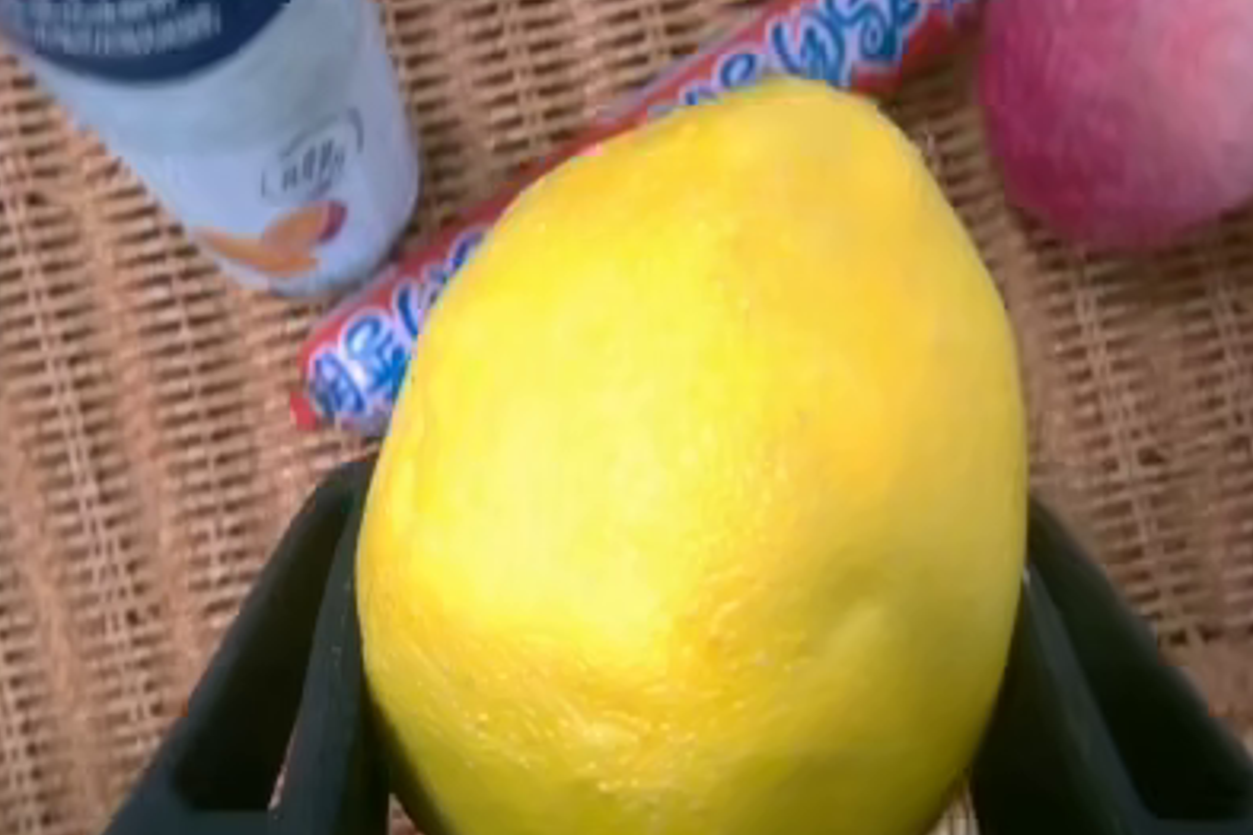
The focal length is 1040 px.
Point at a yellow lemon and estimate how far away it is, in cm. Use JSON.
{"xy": [690, 527], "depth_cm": 7.8}
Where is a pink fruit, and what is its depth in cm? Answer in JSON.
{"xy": [1171, 81], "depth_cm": 17.7}
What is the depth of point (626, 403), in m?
0.081
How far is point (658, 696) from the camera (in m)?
0.080
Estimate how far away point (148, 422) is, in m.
0.231
